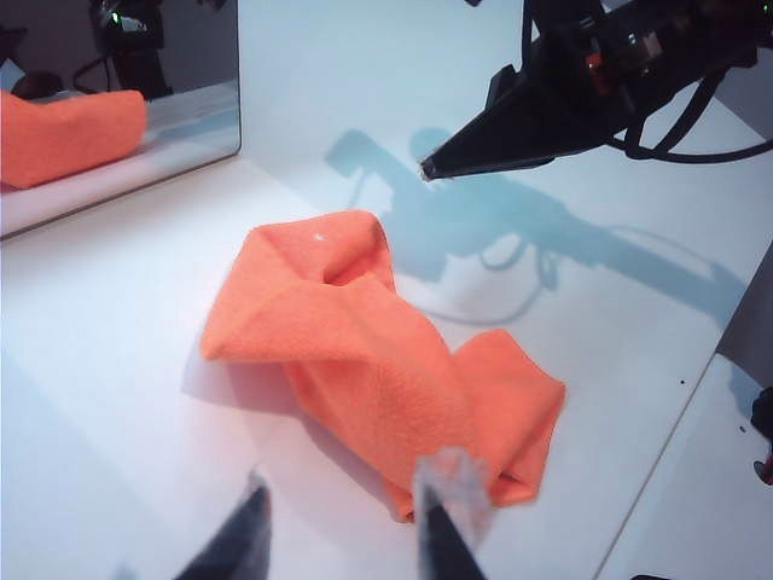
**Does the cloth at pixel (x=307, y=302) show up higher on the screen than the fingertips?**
yes

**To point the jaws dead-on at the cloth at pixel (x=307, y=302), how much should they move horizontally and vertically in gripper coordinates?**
1.3 in to the left, 1.7 in down

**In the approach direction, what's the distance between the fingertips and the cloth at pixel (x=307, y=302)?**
5.8 in

